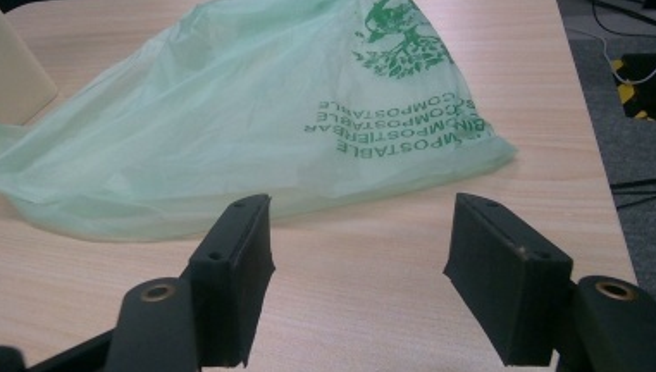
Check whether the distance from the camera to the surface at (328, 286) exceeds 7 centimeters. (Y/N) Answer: Y.
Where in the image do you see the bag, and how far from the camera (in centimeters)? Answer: (247, 116), 27.1 centimeters
